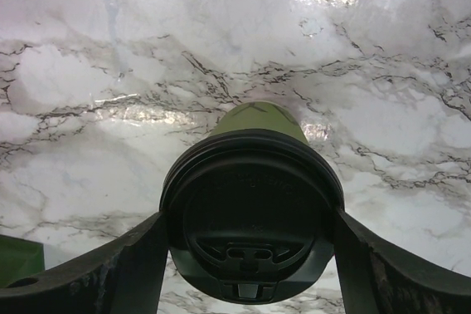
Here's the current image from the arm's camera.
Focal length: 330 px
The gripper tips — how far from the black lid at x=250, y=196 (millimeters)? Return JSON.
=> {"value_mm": 14}
